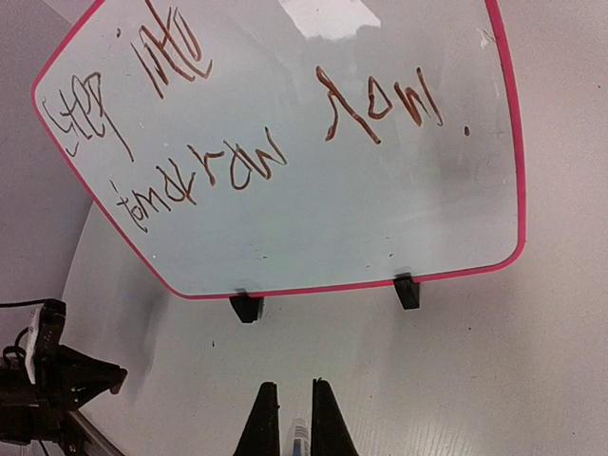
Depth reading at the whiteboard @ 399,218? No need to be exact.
8 inches
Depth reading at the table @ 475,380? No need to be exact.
8 inches
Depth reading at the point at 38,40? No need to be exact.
20 inches
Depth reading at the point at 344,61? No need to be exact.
6 inches
